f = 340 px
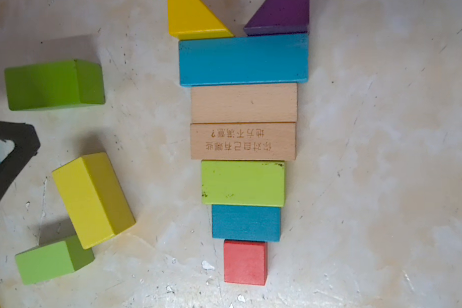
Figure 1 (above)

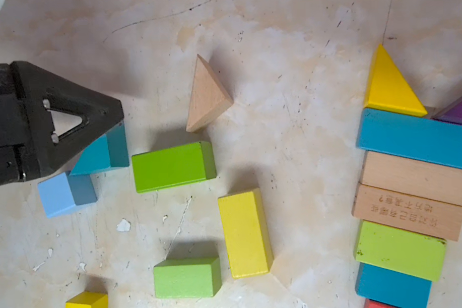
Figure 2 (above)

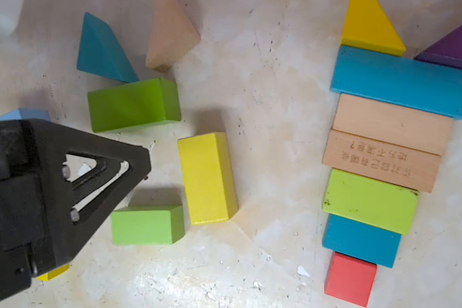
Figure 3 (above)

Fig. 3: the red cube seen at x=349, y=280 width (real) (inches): 1.3
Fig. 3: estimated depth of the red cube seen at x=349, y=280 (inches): 9.6
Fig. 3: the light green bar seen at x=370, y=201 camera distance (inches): 9.3
